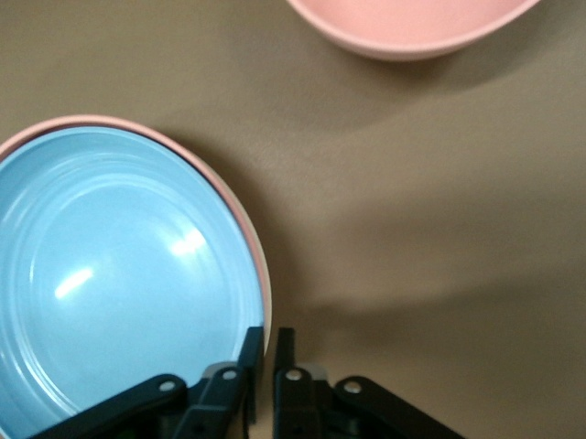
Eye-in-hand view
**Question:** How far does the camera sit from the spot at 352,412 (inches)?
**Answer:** 4 inches.

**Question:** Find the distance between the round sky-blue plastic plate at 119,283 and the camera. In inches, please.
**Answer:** 8 inches.

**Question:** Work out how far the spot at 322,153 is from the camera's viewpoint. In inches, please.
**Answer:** 8 inches.

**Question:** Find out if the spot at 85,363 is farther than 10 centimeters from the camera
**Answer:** Yes.

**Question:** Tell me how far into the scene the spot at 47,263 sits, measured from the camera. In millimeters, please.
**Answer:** 205 millimeters.

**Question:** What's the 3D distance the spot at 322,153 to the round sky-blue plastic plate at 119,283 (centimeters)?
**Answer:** 14 centimeters.

